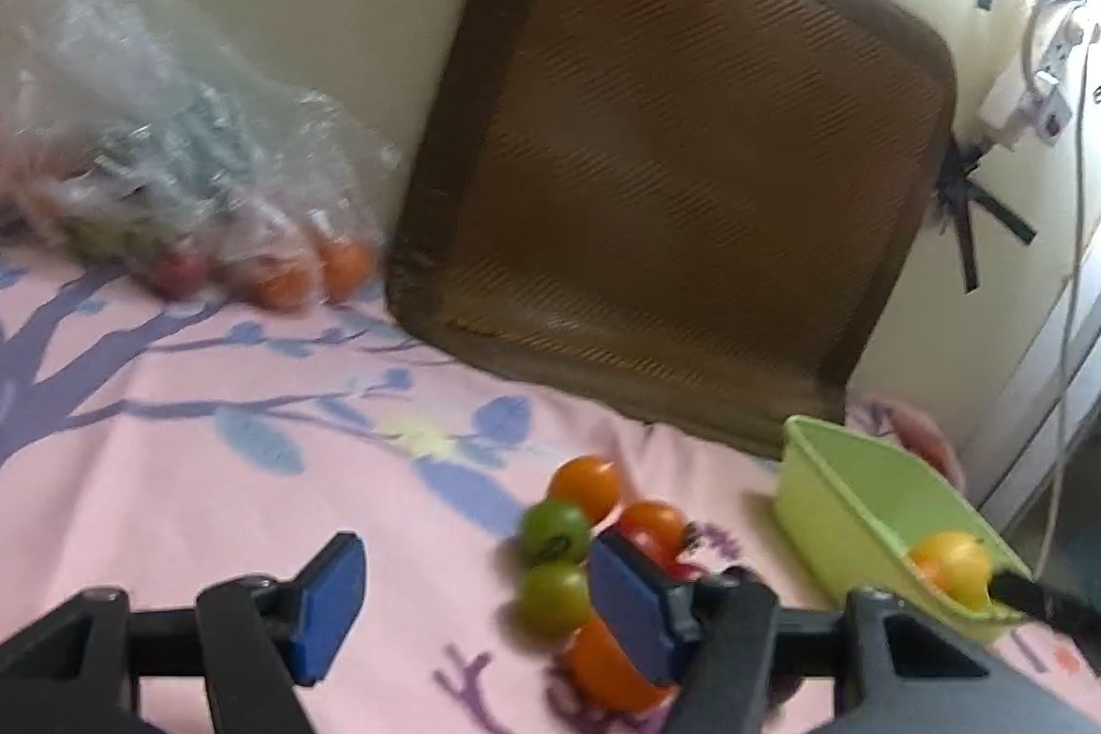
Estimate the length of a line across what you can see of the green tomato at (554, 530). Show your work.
Actual span ~ 2.6 cm
Endpoints: (519, 532), (591, 529)
Span in the image = sqrt((591 - 519)**2 + (532 - 529)**2) = 72 px
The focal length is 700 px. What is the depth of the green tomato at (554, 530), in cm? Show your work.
Distance from the camera = focal length * actual span / span in the image = 700 * 2.6 / 72 = 25.3 cm
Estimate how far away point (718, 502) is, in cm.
35.7
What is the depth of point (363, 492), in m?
0.254
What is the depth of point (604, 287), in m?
0.452
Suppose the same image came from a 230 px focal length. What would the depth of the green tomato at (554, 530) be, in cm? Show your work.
Distance from the camera = focal length * actual span / span in the image = 230 * 2.6 / 72 = 8.3 cm
